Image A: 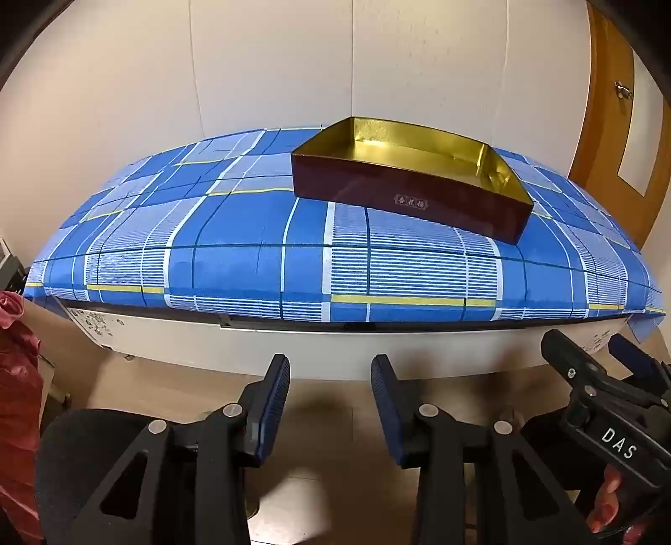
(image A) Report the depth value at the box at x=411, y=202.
Roughly 26.0 centimetres from the viewpoint.
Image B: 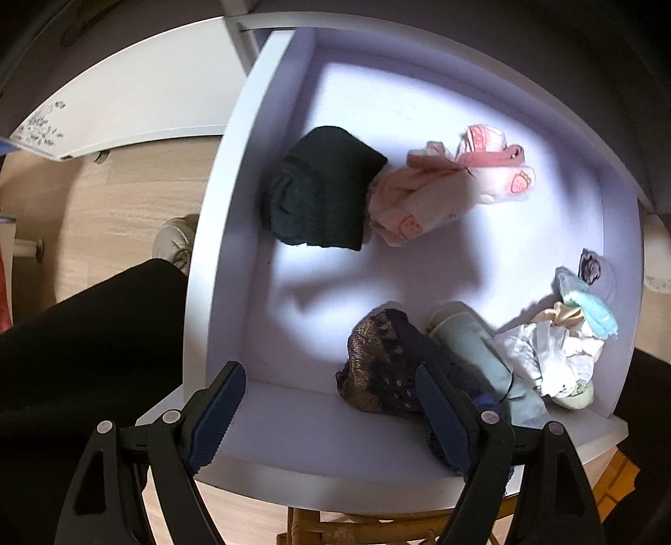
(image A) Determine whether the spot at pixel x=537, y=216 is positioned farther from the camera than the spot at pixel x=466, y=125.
no
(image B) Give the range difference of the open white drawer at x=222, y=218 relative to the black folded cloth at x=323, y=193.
Something like -3.9 centimetres.
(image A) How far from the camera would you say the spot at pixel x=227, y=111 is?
Around 55.4 centimetres.
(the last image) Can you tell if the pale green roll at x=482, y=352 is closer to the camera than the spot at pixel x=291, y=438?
no
